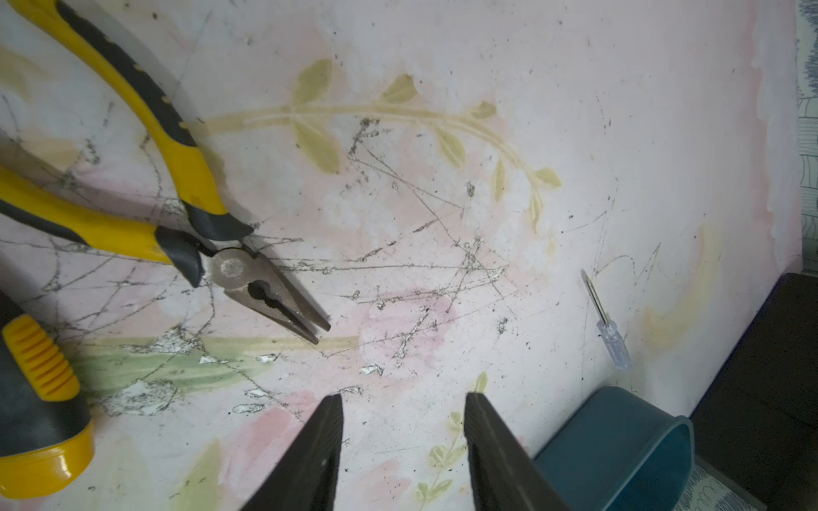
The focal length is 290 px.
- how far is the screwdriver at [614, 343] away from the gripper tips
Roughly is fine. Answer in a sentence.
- From the end effector fingertips to the screwdriver at [614, 343] it is 31 centimeters.
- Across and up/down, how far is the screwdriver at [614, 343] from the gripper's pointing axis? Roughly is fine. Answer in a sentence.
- In the gripper's frame, pointing the fingers straight at the screwdriver at [614, 343] calls for a shift of 23 centimeters to the right and 13 centimeters down.
